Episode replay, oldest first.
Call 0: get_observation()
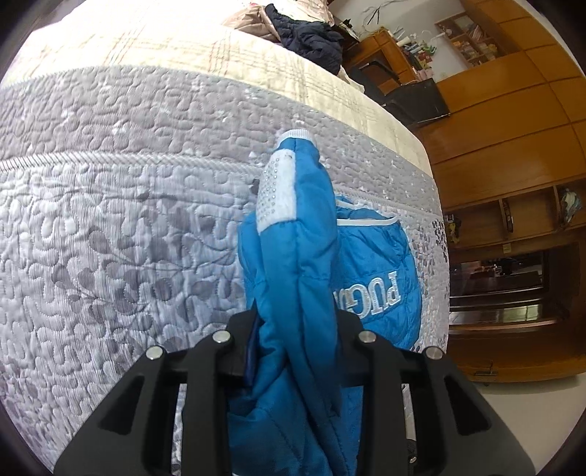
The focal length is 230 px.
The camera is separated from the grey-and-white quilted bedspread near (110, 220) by 180 mm.
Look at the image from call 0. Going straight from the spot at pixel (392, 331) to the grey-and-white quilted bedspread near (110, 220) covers 426 mm.
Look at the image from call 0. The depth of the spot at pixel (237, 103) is 290 mm.
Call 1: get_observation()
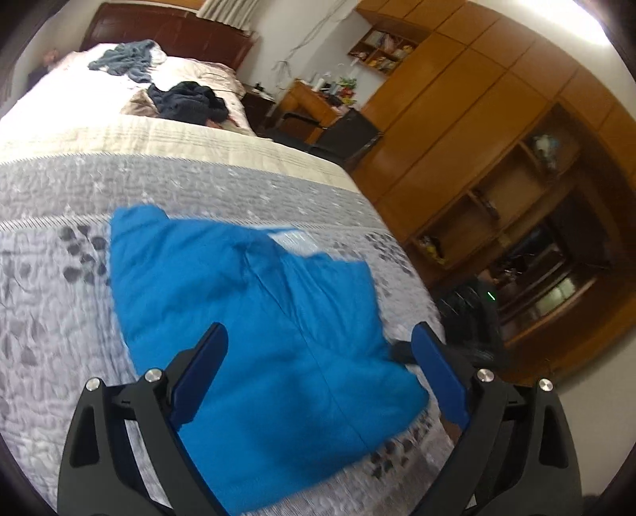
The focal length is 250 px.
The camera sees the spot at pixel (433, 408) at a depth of 384 mm.
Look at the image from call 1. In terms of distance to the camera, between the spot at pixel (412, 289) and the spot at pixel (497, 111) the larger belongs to the spot at pixel (497, 111).
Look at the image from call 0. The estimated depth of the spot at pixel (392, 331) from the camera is 329 mm.
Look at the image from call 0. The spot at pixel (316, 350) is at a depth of 85 mm.
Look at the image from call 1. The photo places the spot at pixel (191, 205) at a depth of 341 mm.
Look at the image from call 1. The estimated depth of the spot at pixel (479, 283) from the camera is 279 mm.
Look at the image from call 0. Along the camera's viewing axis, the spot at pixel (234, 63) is 296 mm out.
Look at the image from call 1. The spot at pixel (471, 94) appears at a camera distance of 1135 mm.
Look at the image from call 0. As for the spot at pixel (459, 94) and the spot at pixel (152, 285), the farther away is the spot at pixel (459, 94).
